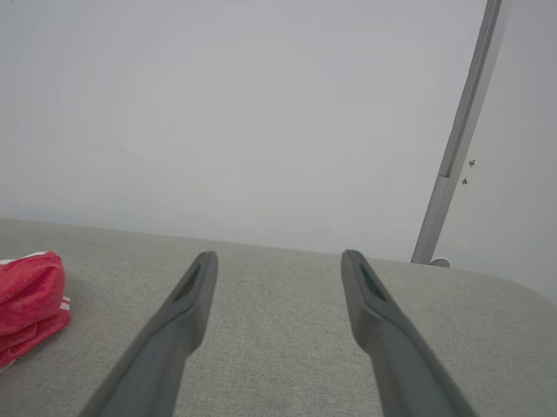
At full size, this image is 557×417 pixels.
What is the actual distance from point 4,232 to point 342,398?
1.780 feet

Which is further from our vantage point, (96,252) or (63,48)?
(63,48)

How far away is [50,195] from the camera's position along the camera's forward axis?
629 mm

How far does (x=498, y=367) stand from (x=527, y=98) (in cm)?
48.0

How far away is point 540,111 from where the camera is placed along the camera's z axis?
530mm

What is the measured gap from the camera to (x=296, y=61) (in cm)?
49.3

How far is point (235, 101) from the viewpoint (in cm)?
52.5

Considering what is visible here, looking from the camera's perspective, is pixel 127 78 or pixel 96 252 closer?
pixel 96 252

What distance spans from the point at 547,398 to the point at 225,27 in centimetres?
60.1

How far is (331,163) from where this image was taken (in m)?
0.56

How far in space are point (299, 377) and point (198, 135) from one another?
1.451 ft

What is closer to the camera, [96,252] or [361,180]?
[96,252]

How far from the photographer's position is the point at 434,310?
1.154ft

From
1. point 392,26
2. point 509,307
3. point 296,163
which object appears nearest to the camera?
point 509,307

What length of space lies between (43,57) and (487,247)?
3.078 ft

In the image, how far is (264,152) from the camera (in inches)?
22.03

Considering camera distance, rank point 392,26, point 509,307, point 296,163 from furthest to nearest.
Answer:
point 296,163, point 392,26, point 509,307

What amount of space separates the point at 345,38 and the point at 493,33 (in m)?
0.24

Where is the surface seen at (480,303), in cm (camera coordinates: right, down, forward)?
(25.1, 11.9, 37.8)

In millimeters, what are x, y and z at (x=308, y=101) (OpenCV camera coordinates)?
(51, -183, 516)

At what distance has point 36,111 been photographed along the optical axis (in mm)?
554

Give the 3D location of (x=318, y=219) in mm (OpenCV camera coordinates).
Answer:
(80, 23, 608)

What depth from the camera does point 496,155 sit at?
56.9 centimetres
